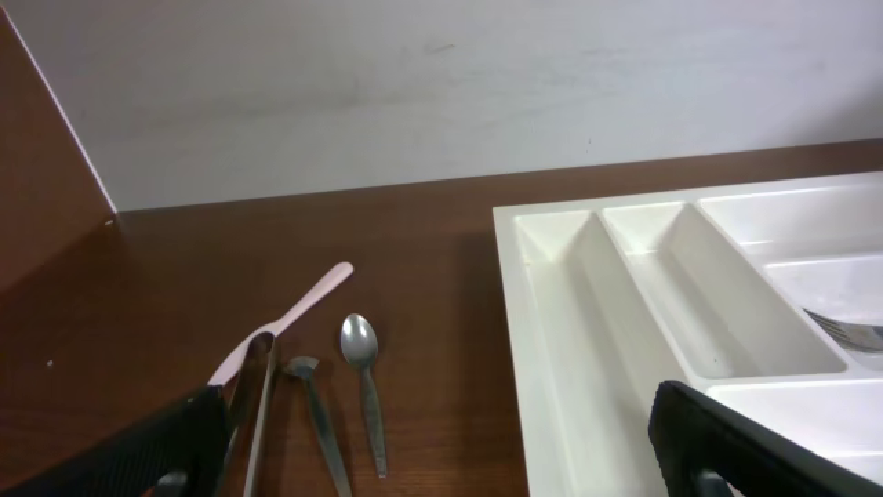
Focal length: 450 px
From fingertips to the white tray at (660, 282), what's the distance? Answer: That's about 34.1 centimeters.
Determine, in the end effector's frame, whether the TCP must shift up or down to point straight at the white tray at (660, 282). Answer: You'd move down.
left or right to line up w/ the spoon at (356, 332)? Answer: That's left.
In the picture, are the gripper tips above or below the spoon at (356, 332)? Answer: In the picture, the gripper tips are below the spoon at (356, 332).
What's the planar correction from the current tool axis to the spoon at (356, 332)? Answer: Move the gripper 6.4 centimeters to the left and 12.8 centimeters down.
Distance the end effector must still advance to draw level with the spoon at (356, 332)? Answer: Around 20.0 centimeters to go.
